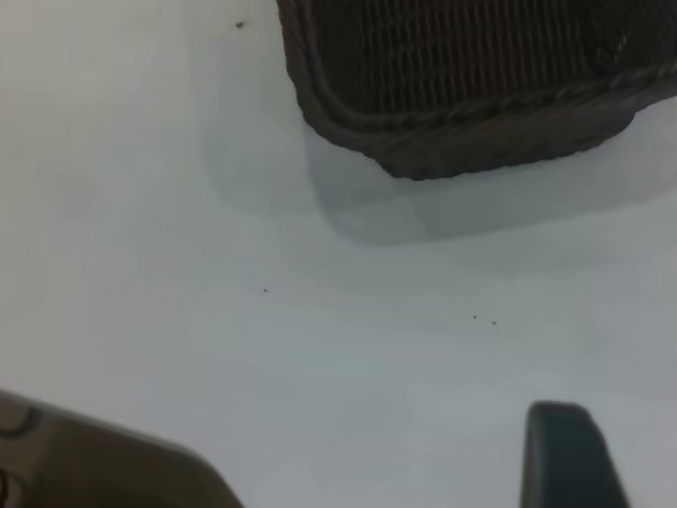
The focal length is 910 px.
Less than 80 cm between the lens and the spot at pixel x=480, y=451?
yep
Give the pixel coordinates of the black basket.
x=507, y=134
